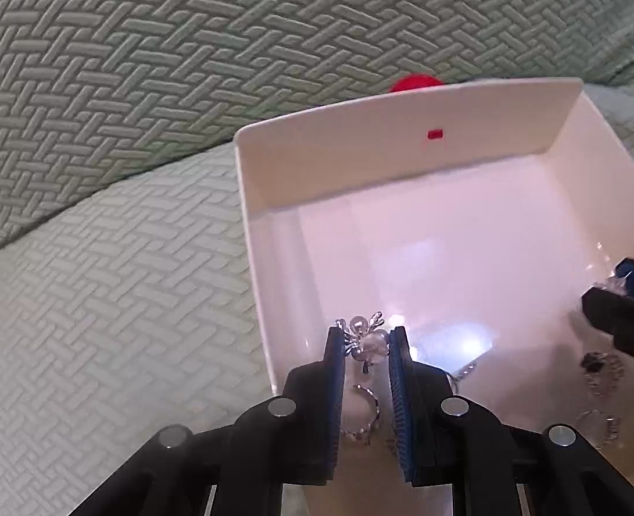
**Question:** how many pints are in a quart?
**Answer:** two pints

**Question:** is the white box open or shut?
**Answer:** it's open.

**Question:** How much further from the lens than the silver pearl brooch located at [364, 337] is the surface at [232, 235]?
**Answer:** Estimated 31 millimetres.

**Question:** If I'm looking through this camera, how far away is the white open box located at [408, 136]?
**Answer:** About 139 millimetres from the camera.

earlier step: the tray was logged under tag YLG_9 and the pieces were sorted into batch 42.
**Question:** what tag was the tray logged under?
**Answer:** YLG_9

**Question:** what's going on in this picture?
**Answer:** a black two-fingered gripper is holding a small silver piece of jewelry over a white box with more jewelry in it, on a pale green woven-textured surface.

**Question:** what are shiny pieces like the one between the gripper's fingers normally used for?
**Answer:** they're worn as decoration.

